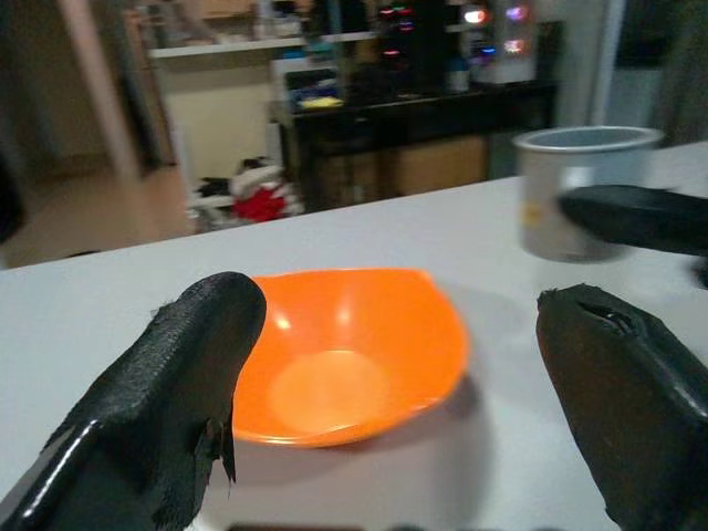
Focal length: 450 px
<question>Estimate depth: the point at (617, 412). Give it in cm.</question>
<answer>Maybe 7.3 centimetres.</answer>
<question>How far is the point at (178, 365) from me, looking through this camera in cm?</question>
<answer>Looks like 6.7 centimetres.</answer>
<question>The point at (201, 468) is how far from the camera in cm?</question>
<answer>Estimated at 7.1 centimetres.</answer>
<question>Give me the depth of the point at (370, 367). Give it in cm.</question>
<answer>The point at (370, 367) sits about 34.1 centimetres away.</answer>
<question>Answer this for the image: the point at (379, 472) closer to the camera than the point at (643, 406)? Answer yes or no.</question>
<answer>No</answer>
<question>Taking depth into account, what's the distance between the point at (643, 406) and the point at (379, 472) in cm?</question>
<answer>approx 21.6 centimetres</answer>
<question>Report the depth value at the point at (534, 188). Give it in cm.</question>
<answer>I'd say 28.2 centimetres.</answer>
